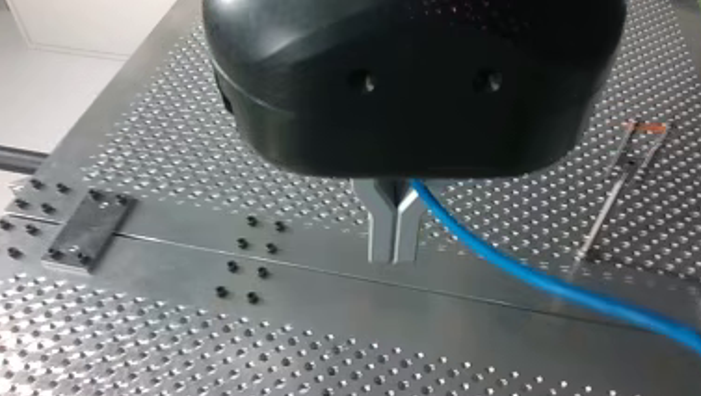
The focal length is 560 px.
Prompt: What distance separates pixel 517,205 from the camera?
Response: 0.611 m

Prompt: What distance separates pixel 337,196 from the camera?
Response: 0.615 m

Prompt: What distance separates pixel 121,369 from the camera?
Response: 0.470 m

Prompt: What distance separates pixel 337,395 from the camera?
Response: 0.459 m

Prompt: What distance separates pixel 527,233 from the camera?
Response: 0.583 m

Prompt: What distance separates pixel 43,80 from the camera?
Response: 1.940 m

